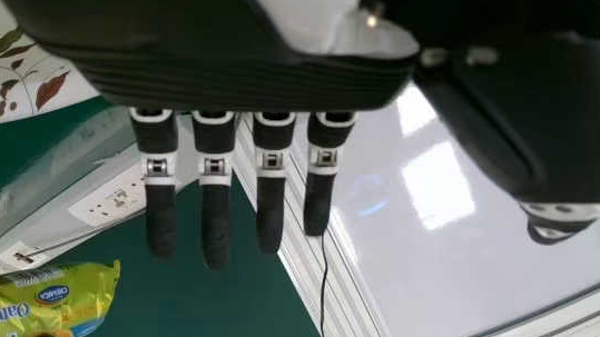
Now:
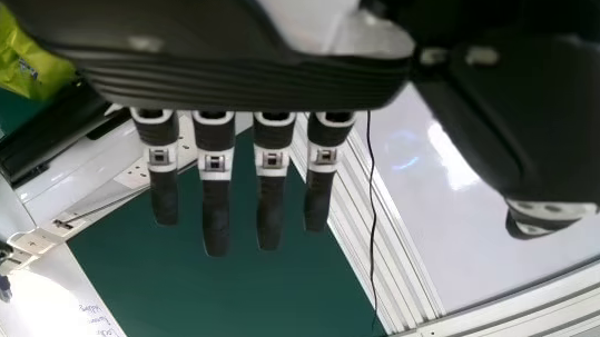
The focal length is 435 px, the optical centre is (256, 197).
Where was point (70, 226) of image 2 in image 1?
[31, 260]
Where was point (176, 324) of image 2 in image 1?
out of view
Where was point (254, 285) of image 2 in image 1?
[211, 328]
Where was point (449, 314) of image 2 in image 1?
out of view
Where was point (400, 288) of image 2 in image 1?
[356, 335]
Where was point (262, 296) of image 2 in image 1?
out of view
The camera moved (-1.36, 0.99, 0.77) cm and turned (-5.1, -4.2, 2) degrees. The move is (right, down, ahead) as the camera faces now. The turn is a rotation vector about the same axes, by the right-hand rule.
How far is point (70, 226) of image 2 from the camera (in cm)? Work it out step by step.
Match in image 1: (31, 260)
Lens distortion: too large to triangulate
Depth by eye ≈ 85.1 cm
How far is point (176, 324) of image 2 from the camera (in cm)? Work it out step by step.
Match in image 1: out of view, so can't triangulate
Depth by eye ≈ 85.6 cm
